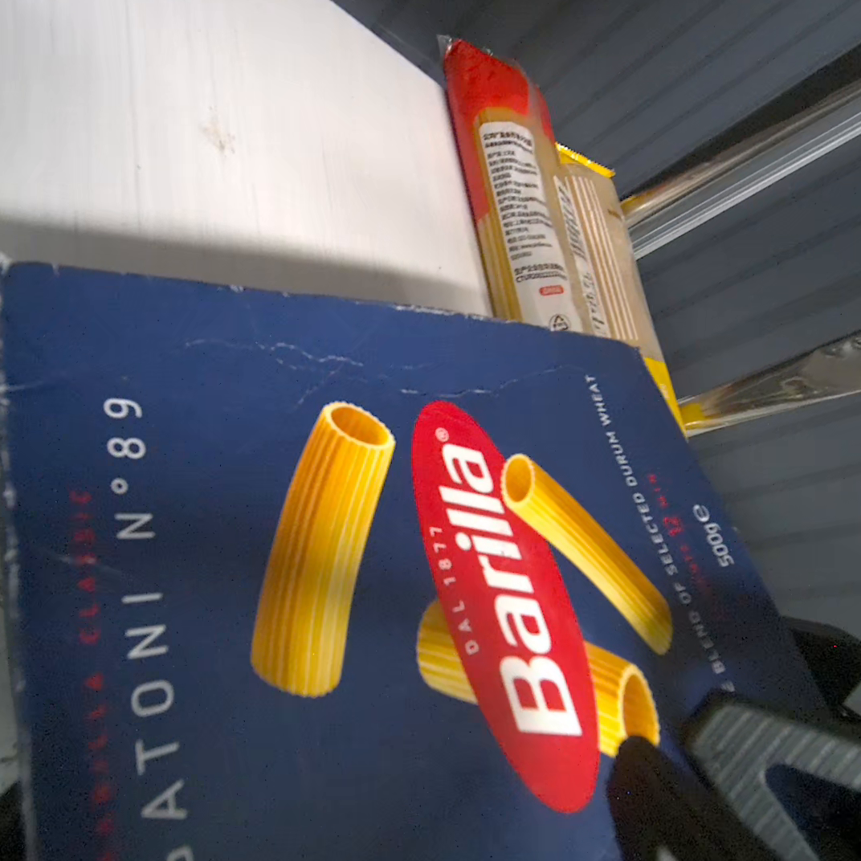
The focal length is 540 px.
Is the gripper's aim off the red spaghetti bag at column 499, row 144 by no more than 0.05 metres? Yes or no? No.
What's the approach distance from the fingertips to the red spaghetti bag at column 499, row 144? About 27.1 centimetres.
